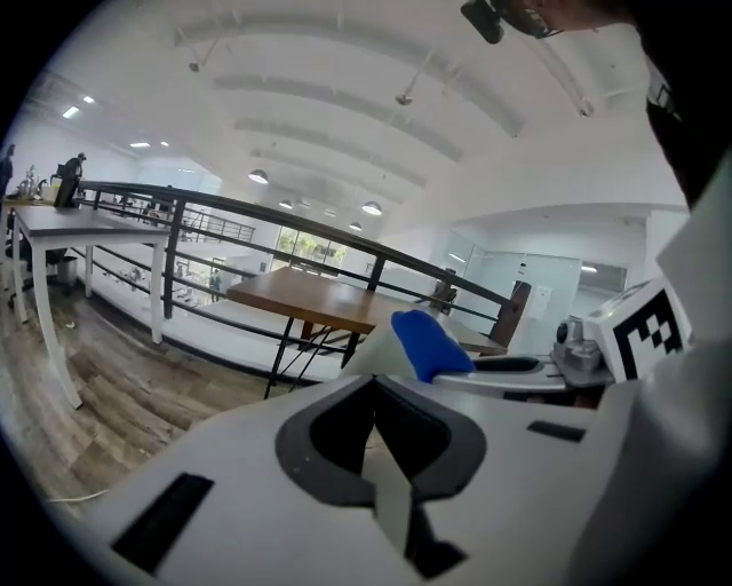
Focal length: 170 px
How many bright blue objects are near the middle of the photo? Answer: There is one bright blue object.
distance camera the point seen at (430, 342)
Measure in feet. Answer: I'd estimate 0.5 ft.
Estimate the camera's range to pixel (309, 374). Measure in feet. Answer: Pixel (309, 374) sits about 3.3 ft away.
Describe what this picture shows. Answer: A wide-angle view of a bright, white-walled indoor space with a railing, tables and a wood-look floor, with pale gripper hardware in the foreground and part of a person at the upper right.
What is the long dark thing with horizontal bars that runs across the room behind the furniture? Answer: It is a railing.
